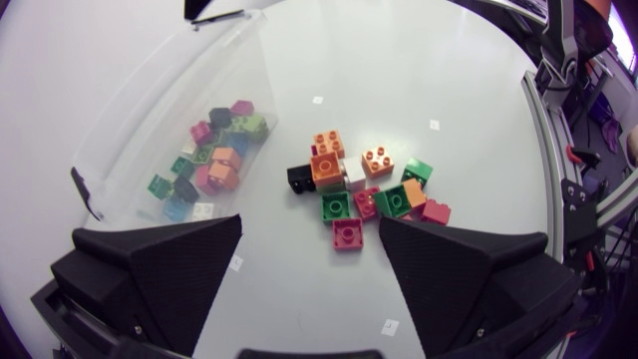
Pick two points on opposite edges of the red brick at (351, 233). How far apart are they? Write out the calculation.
Real span ≈ 3.2 cm
Edges: (333, 235), (362, 233)
Span in pixels = √((362 - 333)² + (235 - 233)²) = 29 px
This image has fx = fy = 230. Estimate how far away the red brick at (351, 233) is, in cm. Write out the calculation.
Distance from the camera = focal length × real span / span in pixels = 230 × 3.2 / 29 = 25.4 cm
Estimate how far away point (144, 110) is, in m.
0.268
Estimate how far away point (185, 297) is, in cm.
5.4
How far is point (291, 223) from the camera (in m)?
0.271
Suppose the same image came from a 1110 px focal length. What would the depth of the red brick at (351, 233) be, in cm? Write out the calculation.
Distance from the camera = focal length × real span / span in pixels = 1110 × 3.2 / 29 = 122.5 cm
